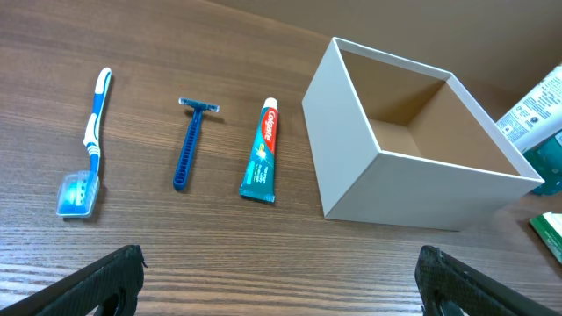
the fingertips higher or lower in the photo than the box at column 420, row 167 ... lower
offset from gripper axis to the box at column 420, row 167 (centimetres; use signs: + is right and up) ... (11.3, -3.6)
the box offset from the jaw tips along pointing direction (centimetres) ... 13.4
